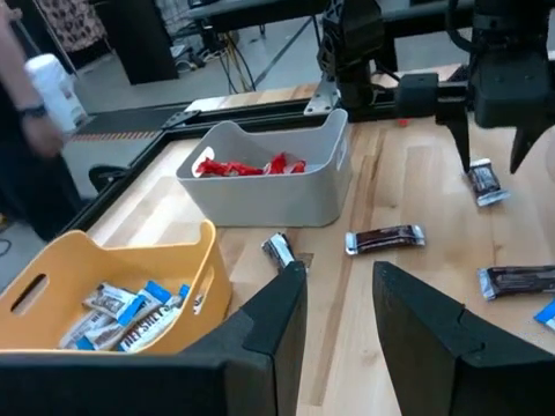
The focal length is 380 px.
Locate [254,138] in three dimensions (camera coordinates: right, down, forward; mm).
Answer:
(-31, -99, 536)

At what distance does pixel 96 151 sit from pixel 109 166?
9.157 ft

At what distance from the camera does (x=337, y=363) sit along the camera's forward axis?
0.300 meters

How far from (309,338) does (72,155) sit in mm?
3418

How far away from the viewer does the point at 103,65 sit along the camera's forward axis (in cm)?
528.1

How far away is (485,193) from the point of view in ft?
1.269

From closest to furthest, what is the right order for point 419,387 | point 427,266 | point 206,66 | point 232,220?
point 419,387
point 427,266
point 232,220
point 206,66

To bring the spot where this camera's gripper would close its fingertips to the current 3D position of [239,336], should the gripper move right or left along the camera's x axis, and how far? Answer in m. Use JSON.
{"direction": "left", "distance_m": 0.025}

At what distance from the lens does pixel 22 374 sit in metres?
0.037

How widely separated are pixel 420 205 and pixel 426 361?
0.371 meters

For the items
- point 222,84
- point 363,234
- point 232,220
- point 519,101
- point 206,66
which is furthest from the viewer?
point 206,66

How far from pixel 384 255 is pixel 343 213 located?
3.35 inches

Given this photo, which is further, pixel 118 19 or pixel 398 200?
pixel 118 19

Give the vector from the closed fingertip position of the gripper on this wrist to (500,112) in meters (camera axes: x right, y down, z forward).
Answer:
(0.149, -0.092, 0.160)

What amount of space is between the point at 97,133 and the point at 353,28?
3488 millimetres

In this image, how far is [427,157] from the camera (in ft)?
1.556

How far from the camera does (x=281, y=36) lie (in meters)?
3.958

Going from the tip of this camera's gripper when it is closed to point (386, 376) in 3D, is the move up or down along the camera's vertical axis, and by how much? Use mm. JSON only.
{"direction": "down", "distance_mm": 109}

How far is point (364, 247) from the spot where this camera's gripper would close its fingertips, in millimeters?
275

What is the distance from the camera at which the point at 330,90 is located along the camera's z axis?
66.1cm

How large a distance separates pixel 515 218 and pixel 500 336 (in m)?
0.359

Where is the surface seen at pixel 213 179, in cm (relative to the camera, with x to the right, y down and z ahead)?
(-7.0, -3.1, 42.1)

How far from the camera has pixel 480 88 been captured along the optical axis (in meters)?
0.276

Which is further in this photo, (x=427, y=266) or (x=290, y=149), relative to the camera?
(x=290, y=149)

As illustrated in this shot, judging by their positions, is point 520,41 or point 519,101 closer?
point 519,101

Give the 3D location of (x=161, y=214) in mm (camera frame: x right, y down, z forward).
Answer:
(-164, 9, 548)

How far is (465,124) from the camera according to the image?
13.50 inches
